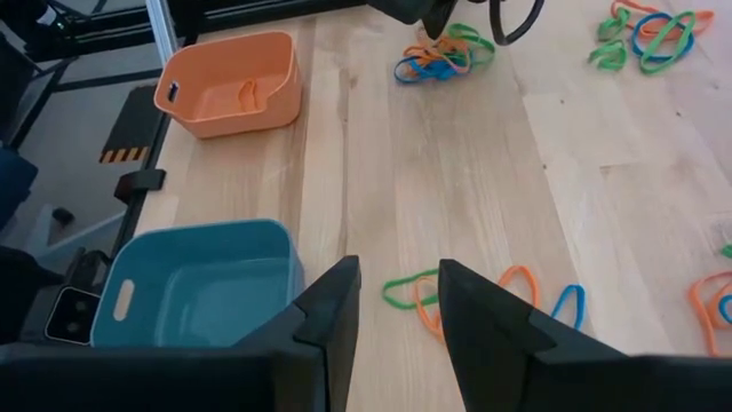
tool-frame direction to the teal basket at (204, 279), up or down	down
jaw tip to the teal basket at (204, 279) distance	29.0 cm
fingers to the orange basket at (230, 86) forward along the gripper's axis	39.7 cm
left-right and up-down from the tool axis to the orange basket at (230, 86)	left: 18.5 cm and up: 3.7 cm
